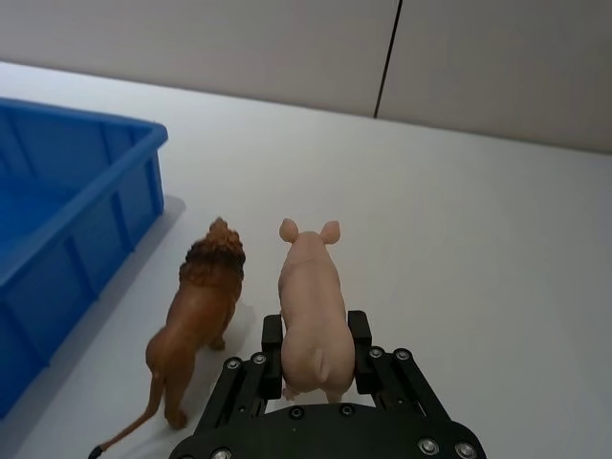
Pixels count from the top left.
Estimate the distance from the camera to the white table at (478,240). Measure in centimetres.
Depth: 33.4 cm.
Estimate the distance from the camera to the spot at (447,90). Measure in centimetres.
Depth: 51.0 cm.
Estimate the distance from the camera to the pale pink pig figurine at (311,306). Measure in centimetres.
Depth: 15.9 cm.
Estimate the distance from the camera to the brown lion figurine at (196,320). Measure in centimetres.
Depth: 18.1 cm.
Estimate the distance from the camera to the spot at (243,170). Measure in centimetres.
Depth: 38.6 cm.
